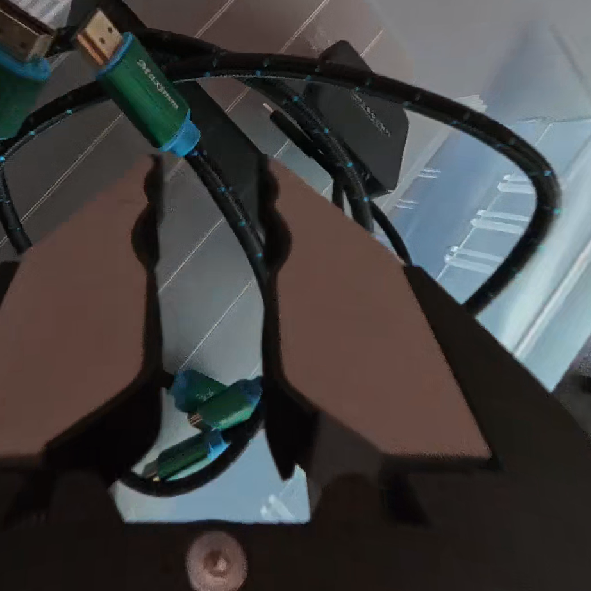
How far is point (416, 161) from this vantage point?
302 millimetres

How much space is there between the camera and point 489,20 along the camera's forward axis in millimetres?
236

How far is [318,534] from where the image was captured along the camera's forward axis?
2.30 inches

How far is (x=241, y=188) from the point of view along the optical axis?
0.181m

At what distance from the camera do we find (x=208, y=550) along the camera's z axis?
0.056 metres

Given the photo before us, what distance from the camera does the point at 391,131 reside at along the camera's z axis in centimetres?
24.1

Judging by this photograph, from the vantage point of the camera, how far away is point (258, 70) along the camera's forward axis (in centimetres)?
13.6

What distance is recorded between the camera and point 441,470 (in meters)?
0.071
